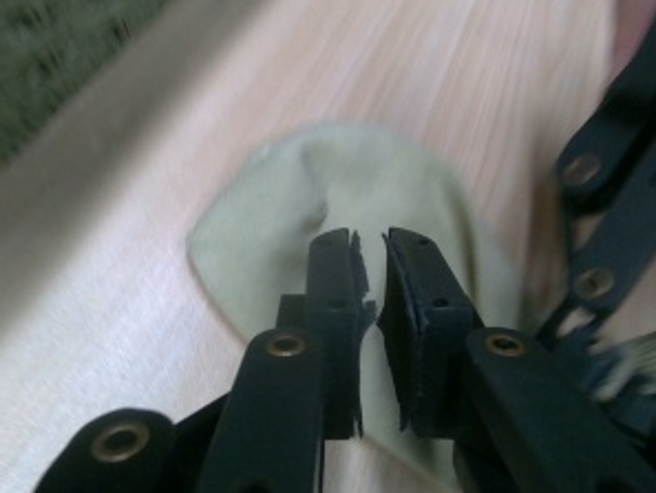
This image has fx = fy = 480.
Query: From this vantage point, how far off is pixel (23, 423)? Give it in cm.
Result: Looks like 9.2 cm.
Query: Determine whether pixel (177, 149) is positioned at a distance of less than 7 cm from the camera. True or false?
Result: false
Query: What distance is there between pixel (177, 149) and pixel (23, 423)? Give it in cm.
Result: Best guess: 7.4 cm.
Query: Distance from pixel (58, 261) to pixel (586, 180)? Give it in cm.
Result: It's about 11.5 cm.
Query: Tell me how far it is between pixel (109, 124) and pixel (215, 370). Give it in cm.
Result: Around 7.2 cm, point to point.
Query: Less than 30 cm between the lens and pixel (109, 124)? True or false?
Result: true
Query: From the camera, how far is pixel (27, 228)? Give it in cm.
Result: Estimated at 10.9 cm.
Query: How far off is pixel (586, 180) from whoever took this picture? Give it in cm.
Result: It's 9.8 cm away.
